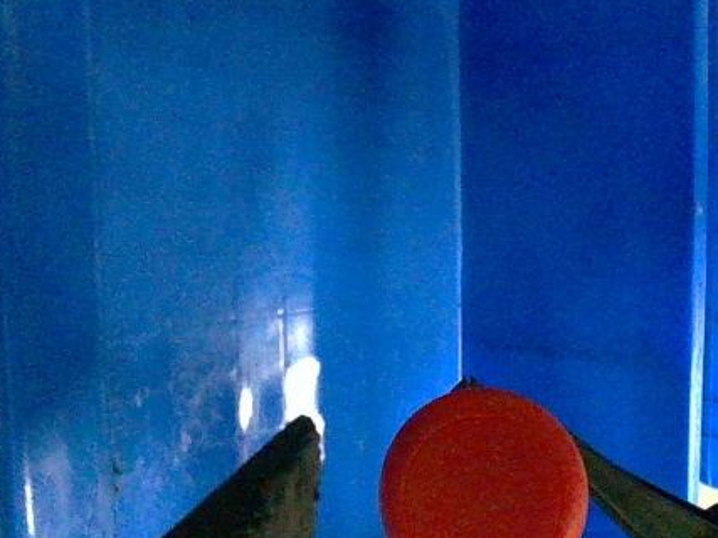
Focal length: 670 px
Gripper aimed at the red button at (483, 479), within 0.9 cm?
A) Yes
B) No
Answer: B
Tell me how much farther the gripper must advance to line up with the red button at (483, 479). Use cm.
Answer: 1.1 cm.
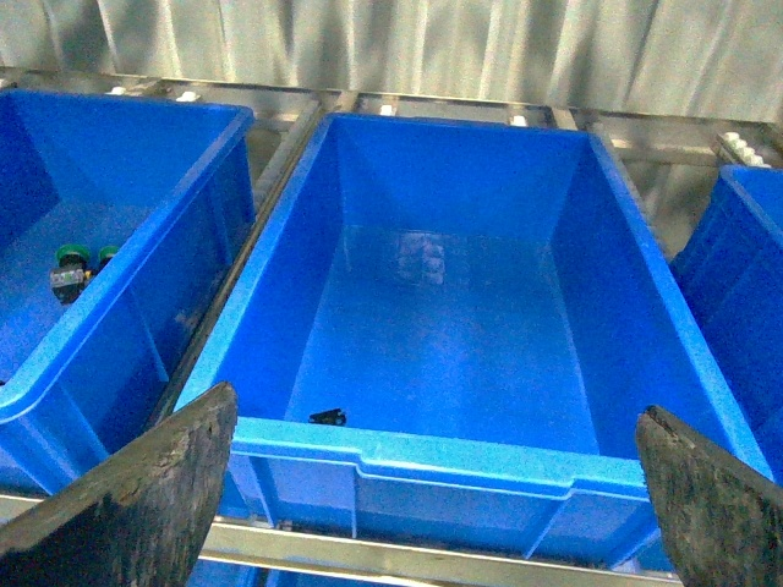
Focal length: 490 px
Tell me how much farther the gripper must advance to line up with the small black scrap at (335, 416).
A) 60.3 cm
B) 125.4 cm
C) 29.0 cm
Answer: C
